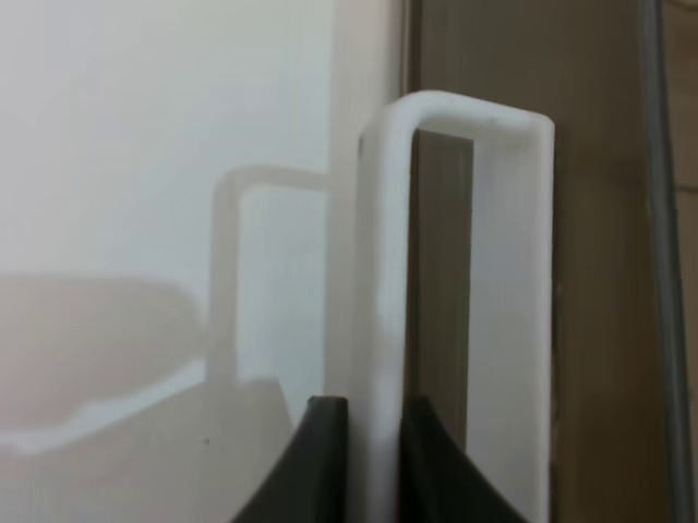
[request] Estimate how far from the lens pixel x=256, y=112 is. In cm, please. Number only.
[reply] 17.7
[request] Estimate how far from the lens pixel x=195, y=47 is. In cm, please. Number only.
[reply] 17.0
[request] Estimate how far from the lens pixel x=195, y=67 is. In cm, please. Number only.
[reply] 17.0
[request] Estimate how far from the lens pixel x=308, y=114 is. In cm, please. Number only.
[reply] 18.4
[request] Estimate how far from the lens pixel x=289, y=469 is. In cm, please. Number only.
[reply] 9.1
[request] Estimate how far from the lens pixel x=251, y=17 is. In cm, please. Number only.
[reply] 17.8
